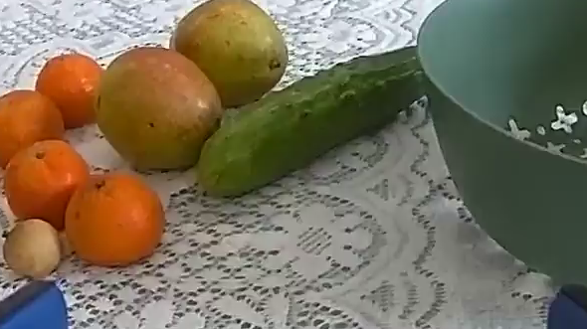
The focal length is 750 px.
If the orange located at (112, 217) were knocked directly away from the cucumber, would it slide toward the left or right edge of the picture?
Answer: left
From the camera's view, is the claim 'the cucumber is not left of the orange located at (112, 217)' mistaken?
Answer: no
